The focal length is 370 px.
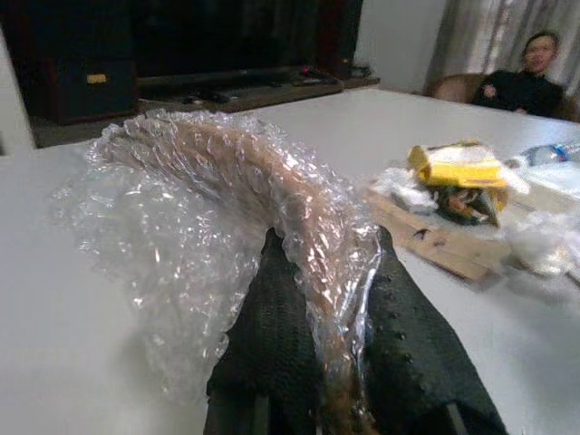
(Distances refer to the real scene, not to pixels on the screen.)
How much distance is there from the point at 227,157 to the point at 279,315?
0.055 m

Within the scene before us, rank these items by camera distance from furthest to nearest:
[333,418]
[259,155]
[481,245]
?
[481,245] > [259,155] > [333,418]

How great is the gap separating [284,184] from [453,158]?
41.3 cm

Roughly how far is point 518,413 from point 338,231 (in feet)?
0.663

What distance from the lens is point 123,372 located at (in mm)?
212

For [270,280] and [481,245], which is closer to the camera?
[270,280]

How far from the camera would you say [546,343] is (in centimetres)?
24.9

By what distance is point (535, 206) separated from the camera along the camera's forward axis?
450mm

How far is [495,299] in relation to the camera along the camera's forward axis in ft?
0.950

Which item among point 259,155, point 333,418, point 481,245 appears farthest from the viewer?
point 481,245

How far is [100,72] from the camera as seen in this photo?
1.010m

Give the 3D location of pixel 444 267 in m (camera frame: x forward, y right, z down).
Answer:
(0.324, 0.132, 0.044)

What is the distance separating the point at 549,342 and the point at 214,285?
248mm

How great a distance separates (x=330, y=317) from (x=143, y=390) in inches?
7.19

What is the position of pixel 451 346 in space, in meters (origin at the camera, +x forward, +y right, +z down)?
(0.059, 0.025, 0.021)

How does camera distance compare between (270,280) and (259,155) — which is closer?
(270,280)

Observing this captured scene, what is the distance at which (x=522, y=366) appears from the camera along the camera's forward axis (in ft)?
0.759

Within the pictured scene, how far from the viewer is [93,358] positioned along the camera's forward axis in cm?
21.9

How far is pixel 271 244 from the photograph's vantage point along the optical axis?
0.080m

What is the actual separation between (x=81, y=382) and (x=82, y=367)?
11mm

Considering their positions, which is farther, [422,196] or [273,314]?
[422,196]

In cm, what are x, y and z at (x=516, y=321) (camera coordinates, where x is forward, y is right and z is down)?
(26.8, 16.2, 7.6)

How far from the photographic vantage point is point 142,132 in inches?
4.43
